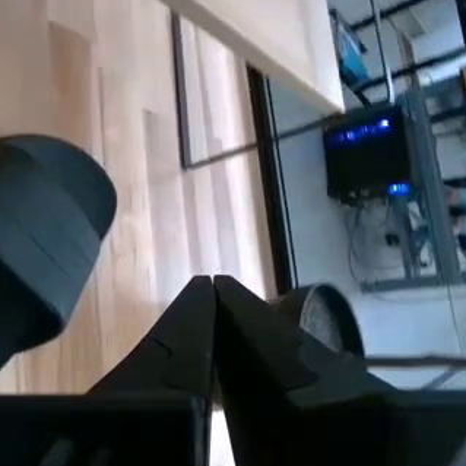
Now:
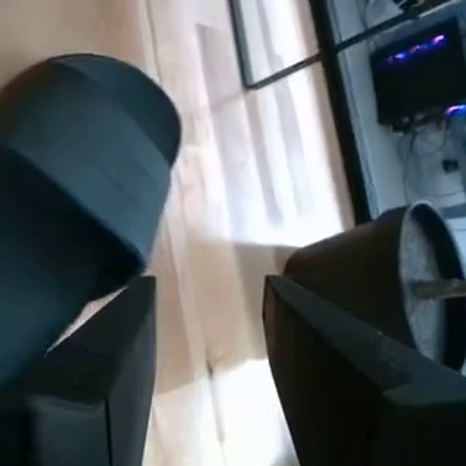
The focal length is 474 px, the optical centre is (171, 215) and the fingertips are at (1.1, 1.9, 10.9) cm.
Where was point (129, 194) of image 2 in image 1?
[58, 263]
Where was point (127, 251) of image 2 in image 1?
[51, 314]
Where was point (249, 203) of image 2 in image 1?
[176, 271]
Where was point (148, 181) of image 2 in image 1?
[78, 254]
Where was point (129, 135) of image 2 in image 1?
[64, 211]
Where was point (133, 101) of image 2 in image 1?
[73, 181]
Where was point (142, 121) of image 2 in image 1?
[79, 199]
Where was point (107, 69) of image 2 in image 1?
[52, 151]
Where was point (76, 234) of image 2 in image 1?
[8, 296]
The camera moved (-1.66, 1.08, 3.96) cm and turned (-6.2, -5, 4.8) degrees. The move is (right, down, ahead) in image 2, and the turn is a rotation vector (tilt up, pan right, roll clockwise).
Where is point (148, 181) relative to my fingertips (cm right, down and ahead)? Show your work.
Match in image 1: (78, 254)
Lens distortion: small
With the camera's turn undone = (78, 254) rotated by (6.2, 5, -4.8) degrees = (122, 208)
Shift in y = 208 − 181 = 27 px
Pixels from centre = 208 − 215 = -7 px
Depth = (focal length × move down − pixels from centre × move ahead) / shift = (474 × 1.08 − (-7) × 3.96) / 27 = (511.92 − (-27.72)) / 27 = 539.64 / 27 = 20.0 cm
Right of the camera = (x − centre x) × depth / focal length = (148 − 171) × 20.0 / 474 = -1.0 cm
Down from the camera = (y − centre y) × depth / focal length = (181 − 215) × 20.0 / 474 = -1.4 cm
From the fingertips = (right, down, depth) − fingertips = (-1.0, -1.4, 20.0) − (1.1, 1.9, 10.9) = (-2.1, -3.3, 9.1) cm
Would closing now pinch that exact spot? no
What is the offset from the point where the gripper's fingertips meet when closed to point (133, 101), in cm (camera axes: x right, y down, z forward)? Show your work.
Match in image 1: (73, 181)
Lens distortion: small
With the camera's turn undone = (73, 181) rotated by (6.2, 5, -4.8) degrees = (110, 136)
Shift in y = 136 − 101 = 35 px
Pixels from centre = 136 − 215 = -79 px
Depth = (focal length × move down − pixels from centre × move ahead) / shift = (474 × 1.08 − (-79) × 3.96) / 35 = (511.92 − (-312.84)) / 35 = 824.76 / 35 = 23.6 cm
Right of the camera = (x − centre x) × depth / focal length = (133 − 171) × 23.6 / 474 = -1.9 cm
Down from the camera = (y − centre y) × depth / focal length = (101 − 215) × 23.6 / 474 = -5.7 cm
From the fingertips = (right, down, depth) − fingertips = (-1.9, -5.7, 23.6) − (1.1, 1.9, 10.9) = (-3.0, -7.6, 12.7) cm
Would closing now pinch that exact spot? no
